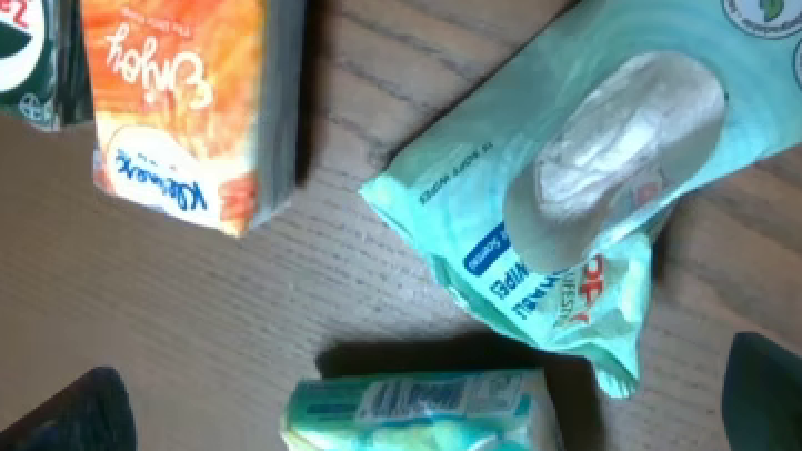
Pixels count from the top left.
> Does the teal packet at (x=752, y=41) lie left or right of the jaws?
right
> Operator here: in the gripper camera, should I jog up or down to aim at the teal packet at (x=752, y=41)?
Up, toward the teal packet at (x=752, y=41).
